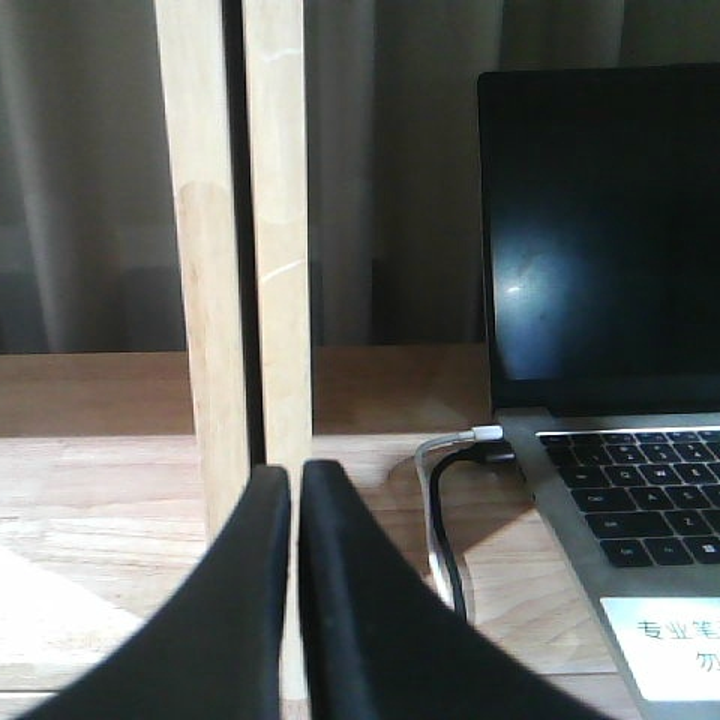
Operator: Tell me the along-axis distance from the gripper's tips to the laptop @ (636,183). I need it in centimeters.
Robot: Approx. 36.4 centimeters.
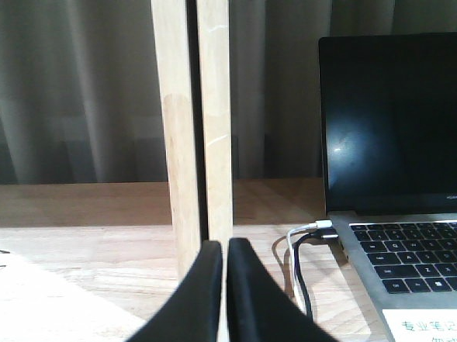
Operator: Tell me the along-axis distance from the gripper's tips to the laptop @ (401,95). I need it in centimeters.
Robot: Approx. 36.5 centimeters.
